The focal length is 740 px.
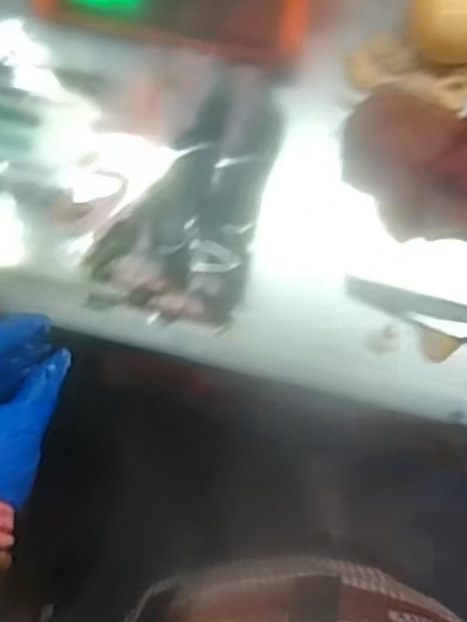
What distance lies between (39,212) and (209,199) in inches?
5.43

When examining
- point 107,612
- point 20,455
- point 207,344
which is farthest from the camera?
point 107,612

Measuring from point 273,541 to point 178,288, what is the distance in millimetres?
665

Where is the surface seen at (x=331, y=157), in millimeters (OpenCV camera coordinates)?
(87, -137, 646)

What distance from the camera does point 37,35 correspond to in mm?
635

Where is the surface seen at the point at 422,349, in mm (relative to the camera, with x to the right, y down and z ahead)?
(153, 30, 600)

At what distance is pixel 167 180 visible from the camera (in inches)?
24.37

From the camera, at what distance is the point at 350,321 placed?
0.617 m

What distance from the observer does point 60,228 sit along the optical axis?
60.6 centimetres

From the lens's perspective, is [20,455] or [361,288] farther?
[361,288]

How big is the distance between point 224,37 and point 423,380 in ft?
1.090

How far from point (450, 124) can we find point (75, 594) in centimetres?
88.3

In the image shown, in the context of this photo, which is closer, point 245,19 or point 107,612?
point 245,19

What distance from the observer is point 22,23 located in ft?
2.102

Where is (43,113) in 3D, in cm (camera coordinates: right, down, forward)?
(-16.2, -17.1, 63.5)

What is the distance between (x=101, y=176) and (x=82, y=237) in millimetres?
56

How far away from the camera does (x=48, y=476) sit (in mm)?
1151

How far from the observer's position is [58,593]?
3.710 feet

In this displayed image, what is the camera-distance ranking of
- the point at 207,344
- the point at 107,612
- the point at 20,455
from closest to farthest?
the point at 20,455 < the point at 207,344 < the point at 107,612

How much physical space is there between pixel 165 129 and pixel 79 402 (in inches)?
25.64

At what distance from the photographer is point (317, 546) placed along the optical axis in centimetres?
113.4

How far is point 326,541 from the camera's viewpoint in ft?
3.714
